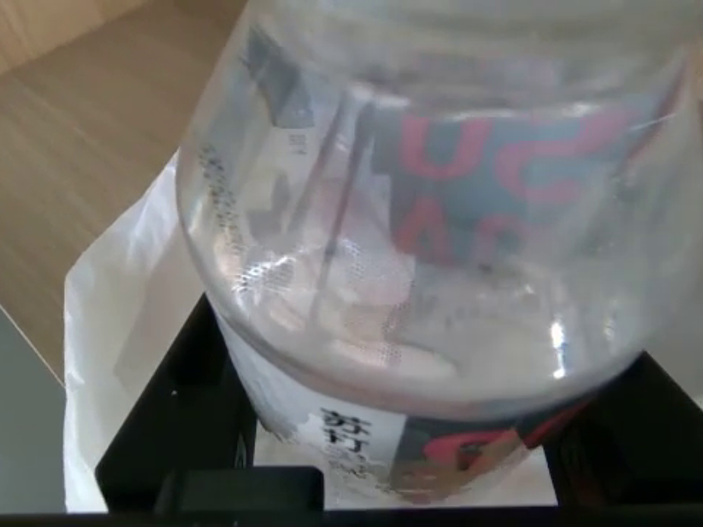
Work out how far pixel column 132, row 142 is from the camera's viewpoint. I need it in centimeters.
~41.5 centimetres
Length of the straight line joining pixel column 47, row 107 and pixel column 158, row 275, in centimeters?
~31.2 centimetres
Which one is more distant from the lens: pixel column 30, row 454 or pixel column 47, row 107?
Pixel column 30, row 454
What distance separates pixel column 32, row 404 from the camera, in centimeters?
~99.9 centimetres
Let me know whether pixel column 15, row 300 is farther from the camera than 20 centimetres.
Yes
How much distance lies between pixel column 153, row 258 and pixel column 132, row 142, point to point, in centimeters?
~20.7 centimetres
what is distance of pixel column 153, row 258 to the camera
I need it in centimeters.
~25.8 centimetres
